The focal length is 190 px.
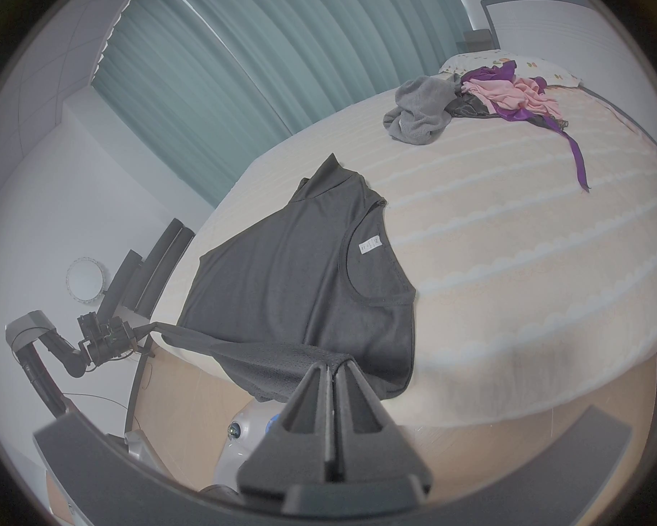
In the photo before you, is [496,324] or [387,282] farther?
[387,282]

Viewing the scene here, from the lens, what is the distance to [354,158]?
447 mm

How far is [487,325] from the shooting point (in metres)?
0.138

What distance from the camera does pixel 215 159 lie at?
1.783 meters

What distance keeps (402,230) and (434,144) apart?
25.2cm

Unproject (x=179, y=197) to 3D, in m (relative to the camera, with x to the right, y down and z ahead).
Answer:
(-2.007, -0.883, 2.007)

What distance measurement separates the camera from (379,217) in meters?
0.281

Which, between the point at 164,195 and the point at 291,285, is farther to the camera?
the point at 164,195

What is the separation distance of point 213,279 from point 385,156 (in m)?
0.528

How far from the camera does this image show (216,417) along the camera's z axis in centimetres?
69.1

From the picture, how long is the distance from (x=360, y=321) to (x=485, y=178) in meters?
0.285

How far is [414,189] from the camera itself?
28.2 cm

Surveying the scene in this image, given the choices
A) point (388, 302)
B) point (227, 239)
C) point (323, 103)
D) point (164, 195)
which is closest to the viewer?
point (388, 302)

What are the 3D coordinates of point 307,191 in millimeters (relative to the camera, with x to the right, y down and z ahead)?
(-51, -171, 427)

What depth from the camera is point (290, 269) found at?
31.4 centimetres

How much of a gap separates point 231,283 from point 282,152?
907 millimetres

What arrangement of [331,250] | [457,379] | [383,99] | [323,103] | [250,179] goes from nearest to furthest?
[457,379], [331,250], [383,99], [250,179], [323,103]

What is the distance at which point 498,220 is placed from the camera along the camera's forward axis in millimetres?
181

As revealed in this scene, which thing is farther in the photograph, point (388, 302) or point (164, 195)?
point (164, 195)

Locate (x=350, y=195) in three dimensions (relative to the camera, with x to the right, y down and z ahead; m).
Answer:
(0.042, -0.129, 0.342)

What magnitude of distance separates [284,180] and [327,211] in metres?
0.352

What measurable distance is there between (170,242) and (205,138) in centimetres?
126.1

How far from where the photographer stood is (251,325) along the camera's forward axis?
28.3 centimetres
